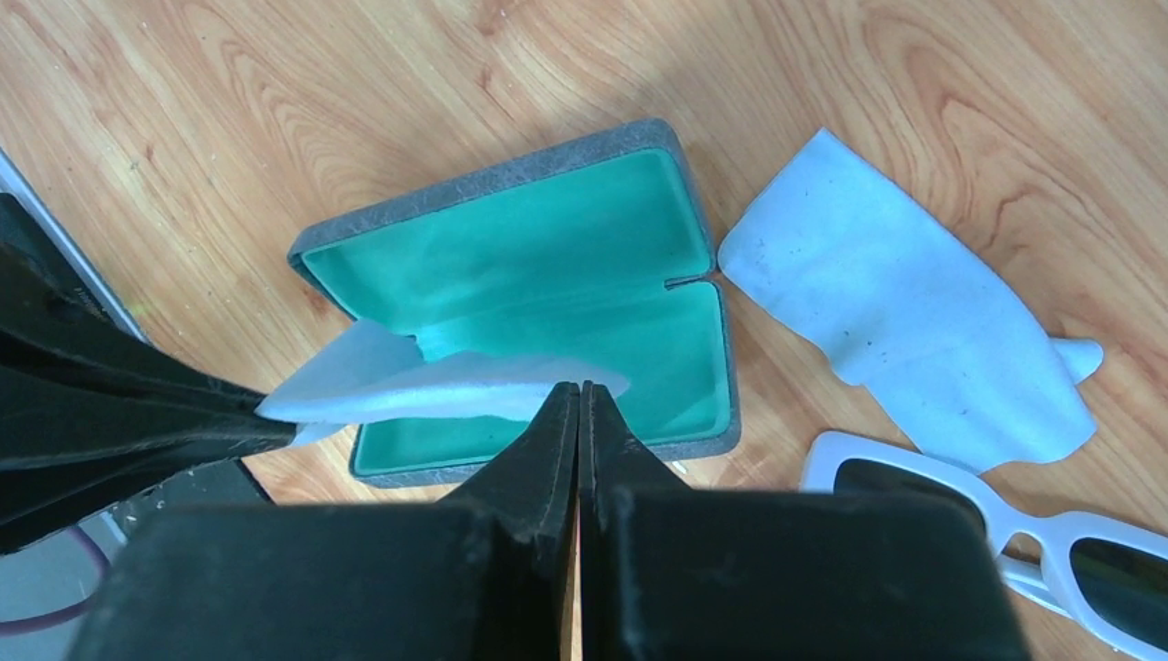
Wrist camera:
Input: Longest side of the small light blue cloth at (838, 254) — how long? Give it in meters. Format: JSON
Output: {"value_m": 0.137}
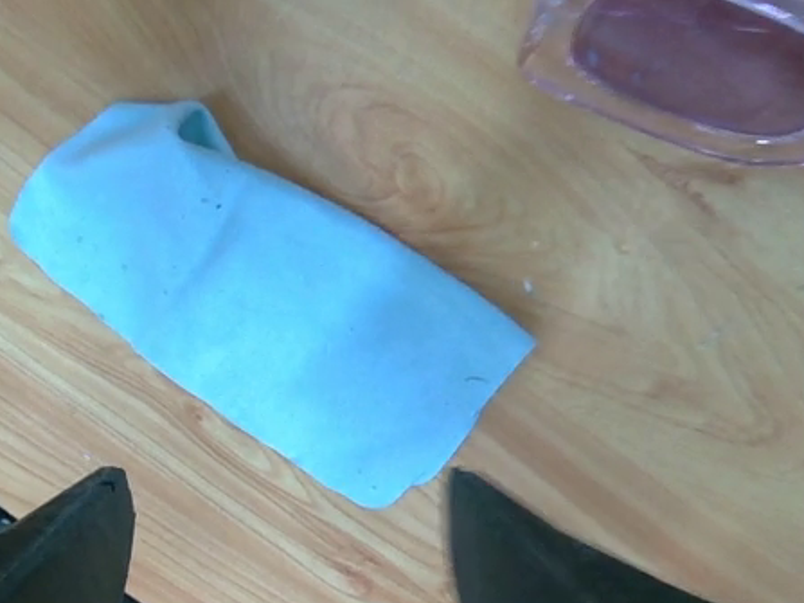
Input: Longest side of the light blue cloth — how long? Give it in meters. Format: JSON
Output: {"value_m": 0.136}
